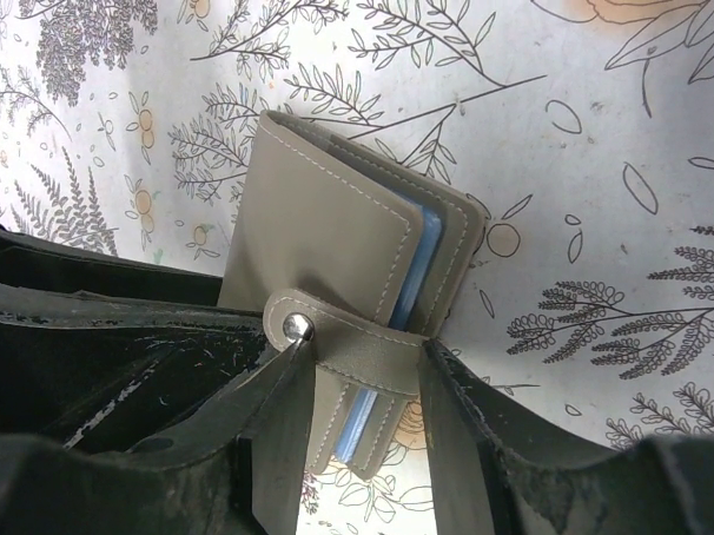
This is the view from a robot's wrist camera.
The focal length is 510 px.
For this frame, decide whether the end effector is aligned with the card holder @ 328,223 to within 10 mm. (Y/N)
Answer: N
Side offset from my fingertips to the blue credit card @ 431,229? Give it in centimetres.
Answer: right 1.8 cm
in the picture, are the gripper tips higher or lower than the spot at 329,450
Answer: higher
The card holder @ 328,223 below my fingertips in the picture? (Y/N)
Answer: N
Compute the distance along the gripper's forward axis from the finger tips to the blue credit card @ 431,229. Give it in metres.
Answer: 0.019 m
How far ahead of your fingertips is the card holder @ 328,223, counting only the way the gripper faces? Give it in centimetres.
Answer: 2.6 cm
